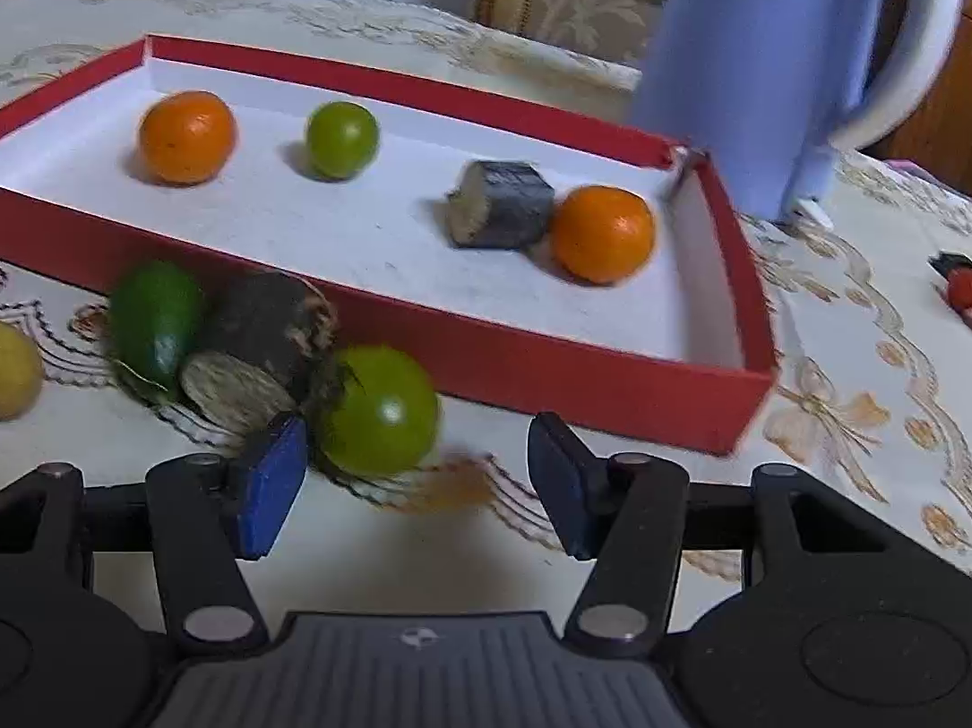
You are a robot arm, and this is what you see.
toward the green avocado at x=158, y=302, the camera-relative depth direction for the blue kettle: closer
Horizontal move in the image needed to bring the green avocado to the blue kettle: right.
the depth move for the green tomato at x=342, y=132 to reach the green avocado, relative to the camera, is closer
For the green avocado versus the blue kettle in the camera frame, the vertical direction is down.
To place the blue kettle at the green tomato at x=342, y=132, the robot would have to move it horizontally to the left in the image.
